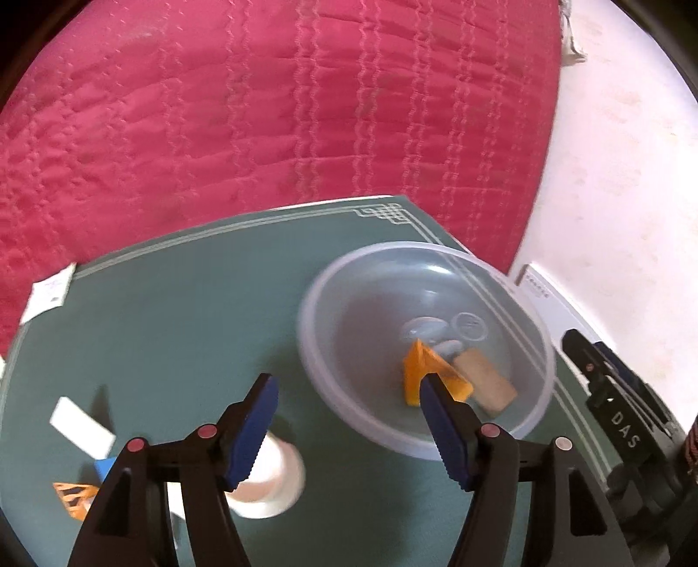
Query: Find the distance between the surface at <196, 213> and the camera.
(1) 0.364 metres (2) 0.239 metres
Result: (1)
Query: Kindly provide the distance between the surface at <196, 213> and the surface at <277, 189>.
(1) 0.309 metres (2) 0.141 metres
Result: (2)
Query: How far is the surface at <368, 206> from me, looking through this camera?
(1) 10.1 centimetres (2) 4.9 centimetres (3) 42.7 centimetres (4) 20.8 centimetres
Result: (3)
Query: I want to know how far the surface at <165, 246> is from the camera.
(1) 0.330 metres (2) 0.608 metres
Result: (1)
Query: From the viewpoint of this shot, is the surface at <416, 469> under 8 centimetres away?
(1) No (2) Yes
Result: (1)
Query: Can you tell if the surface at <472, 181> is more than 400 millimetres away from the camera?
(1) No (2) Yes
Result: (2)
